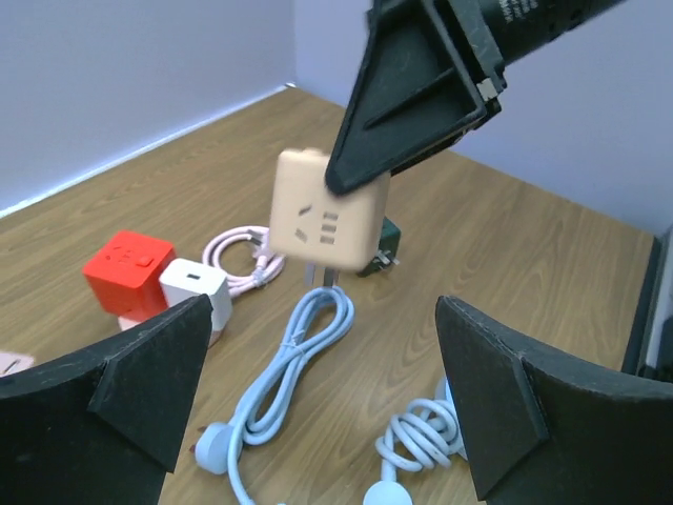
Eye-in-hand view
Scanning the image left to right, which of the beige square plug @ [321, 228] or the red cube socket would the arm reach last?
The beige square plug.

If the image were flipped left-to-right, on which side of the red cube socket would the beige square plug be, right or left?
Left.

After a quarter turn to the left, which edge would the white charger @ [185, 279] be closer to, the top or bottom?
Bottom.

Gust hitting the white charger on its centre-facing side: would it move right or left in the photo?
Left.

